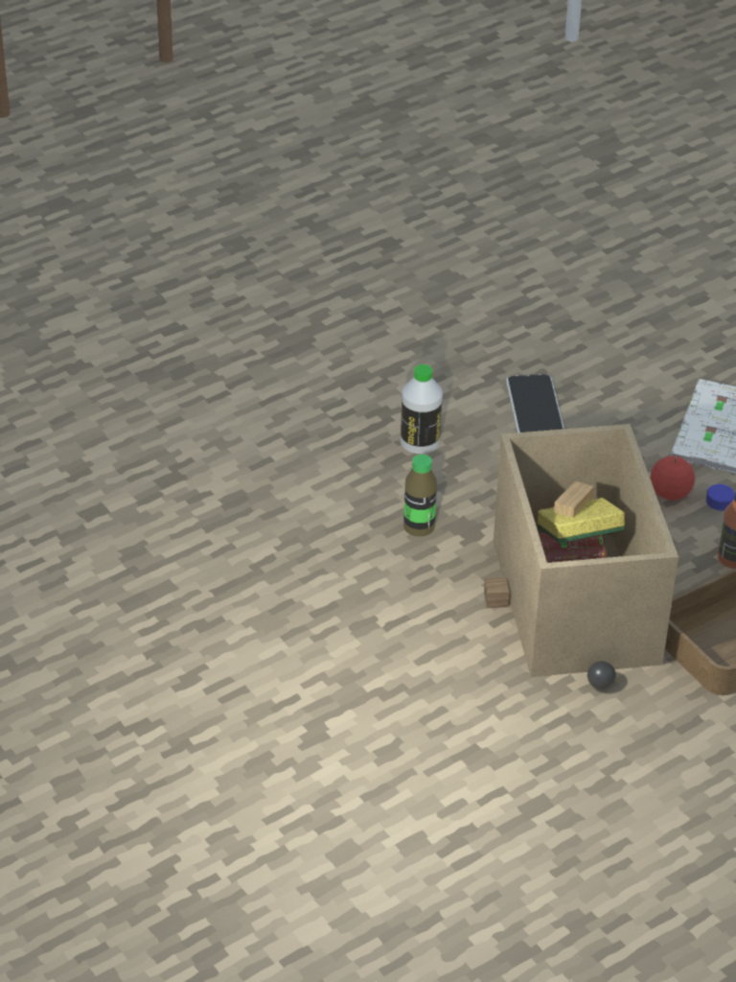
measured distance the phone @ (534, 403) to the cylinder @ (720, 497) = 0.38 m
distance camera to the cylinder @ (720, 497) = 3.63 m
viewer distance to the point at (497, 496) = 3.50 m
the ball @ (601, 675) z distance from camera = 3.31 m
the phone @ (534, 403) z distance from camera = 3.83 m
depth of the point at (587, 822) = 3.15 m
